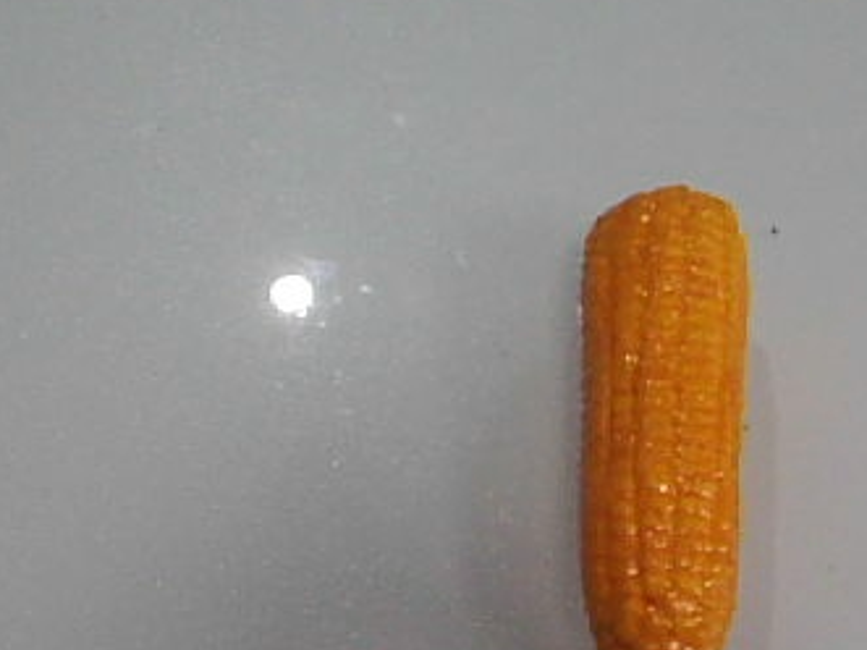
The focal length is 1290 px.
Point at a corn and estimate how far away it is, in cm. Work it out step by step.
Position in the image: (669, 250)
Edge pixels: (585, 449), (739, 449)
Size in pixels = 739 − 585 = 154 px
True size ≈ 3.7 cm
Distance = focal length × true size / size in pixels = 1290 × 3.7 / 154 = 31.0 cm
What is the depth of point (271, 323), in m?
0.364
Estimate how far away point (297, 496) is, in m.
0.343
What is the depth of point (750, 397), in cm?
35.4
